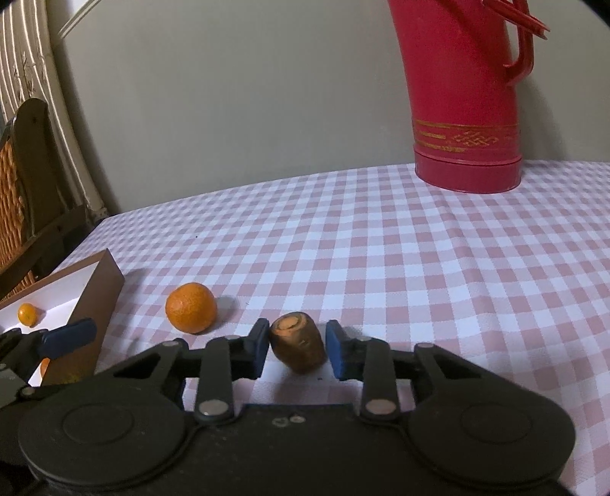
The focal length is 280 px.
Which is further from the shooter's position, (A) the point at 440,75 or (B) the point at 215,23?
(B) the point at 215,23

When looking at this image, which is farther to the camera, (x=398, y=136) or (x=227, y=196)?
(x=227, y=196)

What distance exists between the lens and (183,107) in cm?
43.8

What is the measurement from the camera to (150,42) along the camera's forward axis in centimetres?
36.5

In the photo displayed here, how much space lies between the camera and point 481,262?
185 millimetres

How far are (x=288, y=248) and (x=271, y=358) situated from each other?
12.8 centimetres

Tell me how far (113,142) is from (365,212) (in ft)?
1.92

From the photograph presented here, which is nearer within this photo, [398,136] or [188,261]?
[188,261]

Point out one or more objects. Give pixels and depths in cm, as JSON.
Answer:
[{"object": "round orange", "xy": [191, 308], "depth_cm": 18.6}]

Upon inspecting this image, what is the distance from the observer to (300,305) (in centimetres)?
20.2

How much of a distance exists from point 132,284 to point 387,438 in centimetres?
31.8

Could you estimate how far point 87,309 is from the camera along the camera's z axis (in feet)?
0.67

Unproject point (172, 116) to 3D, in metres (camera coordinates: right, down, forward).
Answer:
(-0.237, -0.268, 0.452)

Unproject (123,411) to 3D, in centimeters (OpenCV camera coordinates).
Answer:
(-3.9, 3.4, 4.7)

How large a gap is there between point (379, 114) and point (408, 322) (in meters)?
0.34

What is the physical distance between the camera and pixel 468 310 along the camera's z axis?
0.15 metres

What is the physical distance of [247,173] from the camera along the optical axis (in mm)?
491

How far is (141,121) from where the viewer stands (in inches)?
18.52
